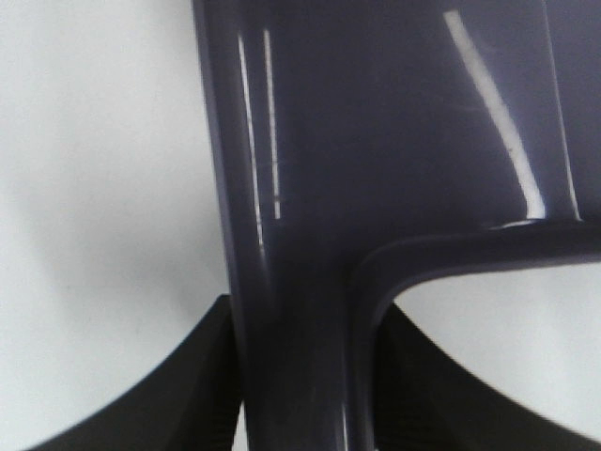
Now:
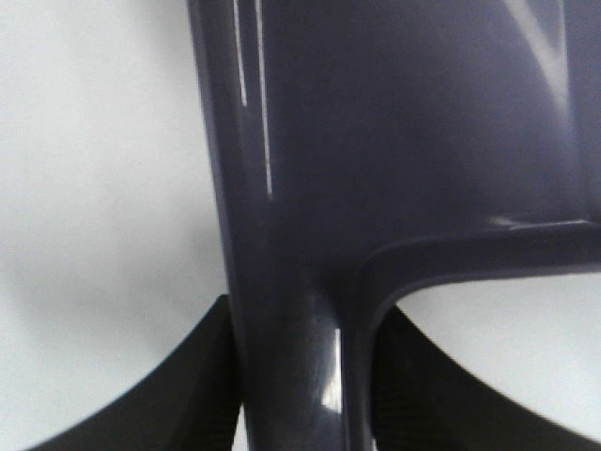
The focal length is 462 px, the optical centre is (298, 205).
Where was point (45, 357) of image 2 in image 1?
[126, 284]
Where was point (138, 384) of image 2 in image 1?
on the gripper
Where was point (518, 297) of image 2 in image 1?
[557, 286]
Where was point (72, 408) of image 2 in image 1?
[140, 334]
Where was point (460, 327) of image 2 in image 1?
[502, 306]
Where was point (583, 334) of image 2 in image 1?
out of view
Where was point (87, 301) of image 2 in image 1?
[176, 237]
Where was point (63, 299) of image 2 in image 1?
[154, 232]
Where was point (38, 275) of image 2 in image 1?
[136, 208]
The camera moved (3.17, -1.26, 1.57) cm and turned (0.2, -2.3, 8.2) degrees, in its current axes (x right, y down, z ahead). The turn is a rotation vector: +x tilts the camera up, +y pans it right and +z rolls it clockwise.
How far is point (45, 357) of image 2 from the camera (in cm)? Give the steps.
Same point in image 1: (126, 284)
Lens distortion: small
With the camera's turn undone = (126, 284) rotated by (-0.2, 2.3, -8.2) degrees = (160, 307)
Shift in x = 160 − 45 = 115 px
Pixels from centre = 160 − 298 = -138 px
Depth = (focal length × move right − pixels from centre × move ahead) ÷ shift = (462 × 3.17 − (-138) × 1.57) ÷ 115 = (1464.54 − (-216.66)) ÷ 115 = 1681.2 ÷ 115 = 14.6 cm
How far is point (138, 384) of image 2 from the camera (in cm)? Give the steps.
Same point in image 1: it moves with the camera, so can't triangulate
Estimated depth ≈ 7.8 cm
